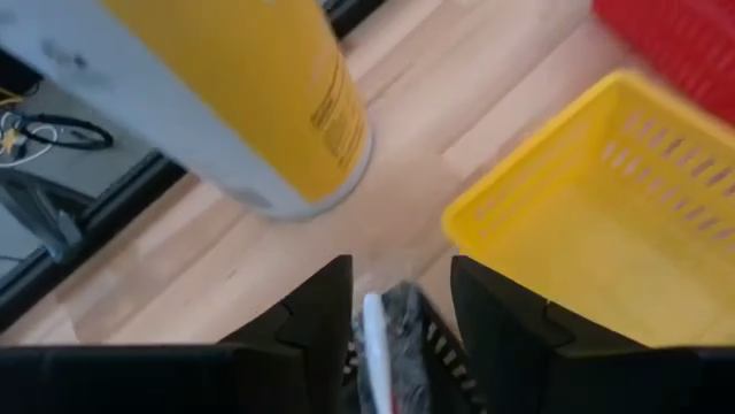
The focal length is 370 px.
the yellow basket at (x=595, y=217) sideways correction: Right by 11.2 cm.
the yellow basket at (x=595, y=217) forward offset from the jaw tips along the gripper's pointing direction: 9.2 cm.
